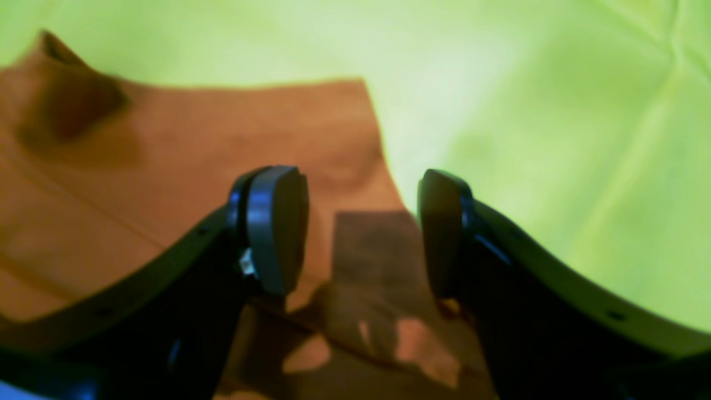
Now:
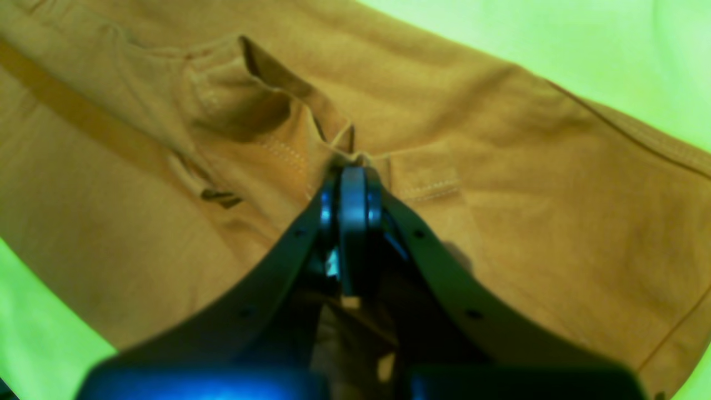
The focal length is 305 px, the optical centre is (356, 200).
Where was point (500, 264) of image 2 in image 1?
out of view
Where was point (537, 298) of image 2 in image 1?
out of view
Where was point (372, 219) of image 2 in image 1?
moved
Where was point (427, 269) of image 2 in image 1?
on the gripper
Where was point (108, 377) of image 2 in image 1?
on the gripper
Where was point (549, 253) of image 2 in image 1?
out of view
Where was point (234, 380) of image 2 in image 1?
on the gripper
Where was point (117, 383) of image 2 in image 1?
on the gripper
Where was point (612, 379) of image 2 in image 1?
on the gripper
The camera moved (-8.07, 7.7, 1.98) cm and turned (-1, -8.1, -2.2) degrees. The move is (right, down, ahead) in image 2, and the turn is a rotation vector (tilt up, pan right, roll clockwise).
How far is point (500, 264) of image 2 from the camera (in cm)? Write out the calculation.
Match in image 1: out of view, so can't triangulate
Depth ≈ 12.3 cm
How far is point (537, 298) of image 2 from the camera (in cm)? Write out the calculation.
Match in image 1: out of view, so can't triangulate
Depth ≈ 12.0 cm
